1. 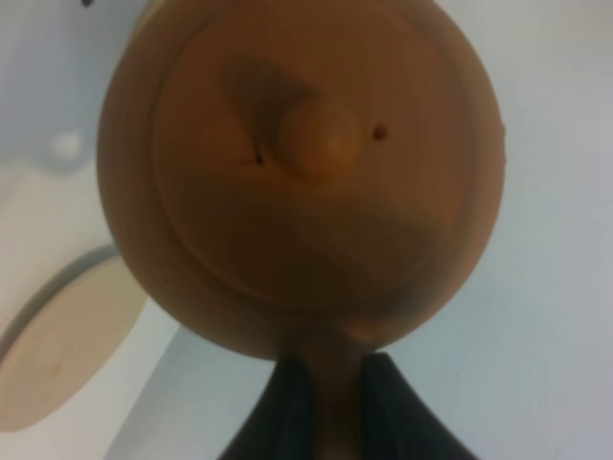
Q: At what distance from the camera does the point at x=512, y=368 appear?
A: 516 millimeters.
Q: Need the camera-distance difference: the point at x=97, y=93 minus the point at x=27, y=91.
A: 34 millimeters.
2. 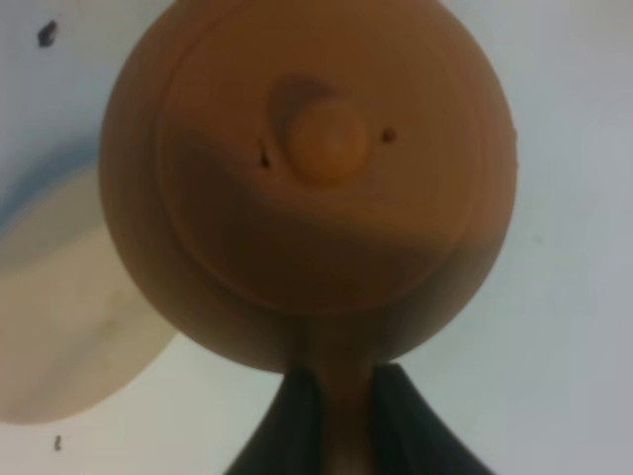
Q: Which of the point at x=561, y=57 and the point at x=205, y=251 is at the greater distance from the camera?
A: The point at x=561, y=57.
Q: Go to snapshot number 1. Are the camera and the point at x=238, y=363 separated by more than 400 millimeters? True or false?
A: True.
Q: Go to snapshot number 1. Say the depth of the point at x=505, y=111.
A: 443 millimeters.
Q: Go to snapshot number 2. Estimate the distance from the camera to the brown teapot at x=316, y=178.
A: 128 millimeters.
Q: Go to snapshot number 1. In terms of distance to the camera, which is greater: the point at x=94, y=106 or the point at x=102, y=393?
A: The point at x=102, y=393.
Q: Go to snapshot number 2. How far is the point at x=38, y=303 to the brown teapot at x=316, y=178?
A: 126 millimeters.
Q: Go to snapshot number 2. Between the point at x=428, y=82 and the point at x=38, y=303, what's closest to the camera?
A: The point at x=428, y=82.
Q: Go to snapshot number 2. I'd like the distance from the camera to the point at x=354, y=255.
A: 128 millimeters.
